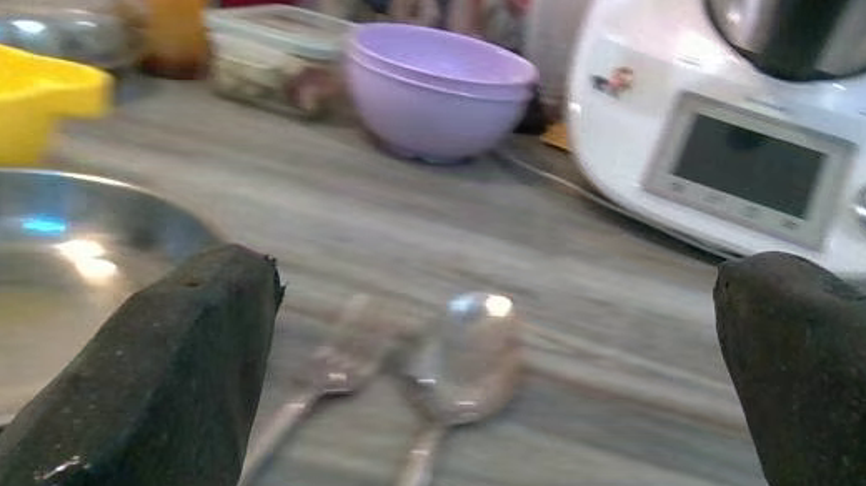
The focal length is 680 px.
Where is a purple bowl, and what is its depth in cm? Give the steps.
Position in the image: (433, 94)
Endpoints: (344, 73), (520, 117)
Apparent size = sqrt((520 - 344)^2 + (117 - 73)^2) = 181 px
Real size: about 13.0 cm
Distance = focal length * real size / apparent size = 680 * 13.0 / 181 = 48.8 cm
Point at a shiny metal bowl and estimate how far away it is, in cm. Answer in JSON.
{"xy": [25, 292], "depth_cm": 23.8}
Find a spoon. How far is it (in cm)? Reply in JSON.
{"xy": [425, 440], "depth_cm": 22.9}
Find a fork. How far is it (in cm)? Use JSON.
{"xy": [313, 383], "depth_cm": 24.0}
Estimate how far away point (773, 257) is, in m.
0.098
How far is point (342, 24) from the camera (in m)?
0.591
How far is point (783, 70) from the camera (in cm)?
47.0
